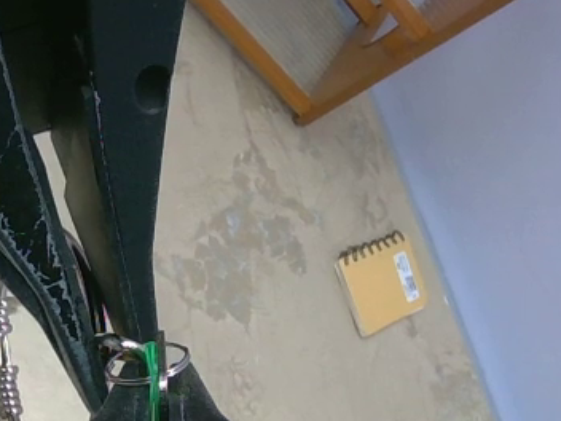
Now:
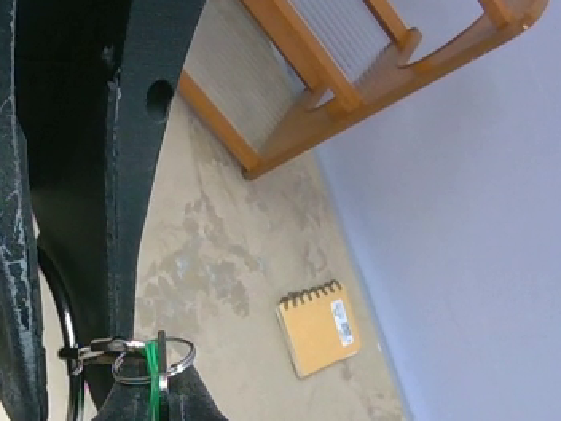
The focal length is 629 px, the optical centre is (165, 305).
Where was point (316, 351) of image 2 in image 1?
[379, 308]
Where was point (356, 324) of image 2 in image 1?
[421, 277]
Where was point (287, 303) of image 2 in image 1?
[347, 258]
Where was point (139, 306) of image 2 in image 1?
[189, 270]
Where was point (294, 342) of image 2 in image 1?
[355, 299]
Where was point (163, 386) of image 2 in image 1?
on the gripper
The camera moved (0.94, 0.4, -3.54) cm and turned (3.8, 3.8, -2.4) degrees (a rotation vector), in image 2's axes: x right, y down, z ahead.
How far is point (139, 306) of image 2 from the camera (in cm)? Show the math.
Match in image 1: (189, 270)
Lens distortion: small
With the camera's turn undone = (189, 270) rotated by (-3.8, -3.8, 2.4) degrees = (148, 312)
Parallax in x = 148 − 139 = 9 px, too small to triangulate
Estimated depth ≈ 56.8 cm
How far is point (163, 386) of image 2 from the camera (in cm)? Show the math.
Match in image 1: it moves with the camera, so can't triangulate
Estimated depth ≈ 12.1 cm
